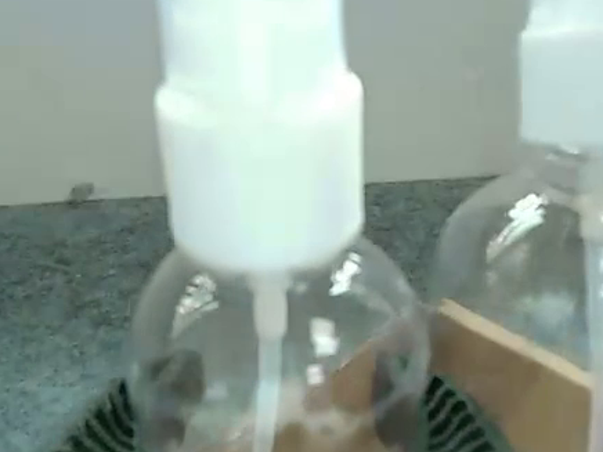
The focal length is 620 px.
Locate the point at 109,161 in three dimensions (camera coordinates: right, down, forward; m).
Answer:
(-0.090, -0.031, 0.291)

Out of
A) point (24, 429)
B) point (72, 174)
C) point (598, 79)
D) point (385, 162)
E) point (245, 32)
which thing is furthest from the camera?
point (385, 162)

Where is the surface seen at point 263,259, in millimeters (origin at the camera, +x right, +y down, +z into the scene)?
(-4, 4, 70)

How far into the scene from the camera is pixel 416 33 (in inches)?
11.26

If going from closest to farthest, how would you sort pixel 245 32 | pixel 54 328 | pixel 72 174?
pixel 245 32 < pixel 54 328 < pixel 72 174

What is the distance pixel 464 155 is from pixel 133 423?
259 mm

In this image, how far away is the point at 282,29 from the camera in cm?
6.2

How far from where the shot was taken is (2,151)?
28.0 cm

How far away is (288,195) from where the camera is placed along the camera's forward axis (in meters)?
0.067

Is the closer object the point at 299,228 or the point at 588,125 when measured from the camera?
the point at 299,228

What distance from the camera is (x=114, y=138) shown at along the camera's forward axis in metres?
0.286

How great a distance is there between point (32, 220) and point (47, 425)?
0.125 m

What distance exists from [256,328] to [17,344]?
16.0 centimetres

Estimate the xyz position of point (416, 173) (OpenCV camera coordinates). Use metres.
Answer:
(0.059, -0.027, 0.322)

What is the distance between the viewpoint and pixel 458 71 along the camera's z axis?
0.299 meters

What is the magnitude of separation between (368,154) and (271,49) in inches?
9.97

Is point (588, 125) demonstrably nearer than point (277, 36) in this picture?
No

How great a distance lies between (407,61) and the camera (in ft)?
0.957

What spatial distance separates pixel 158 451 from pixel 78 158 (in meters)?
0.221

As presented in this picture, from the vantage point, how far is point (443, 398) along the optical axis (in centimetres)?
10.7

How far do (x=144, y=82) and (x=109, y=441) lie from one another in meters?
0.211

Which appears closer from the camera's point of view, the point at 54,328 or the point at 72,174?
the point at 54,328

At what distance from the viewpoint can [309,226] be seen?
2.76 inches
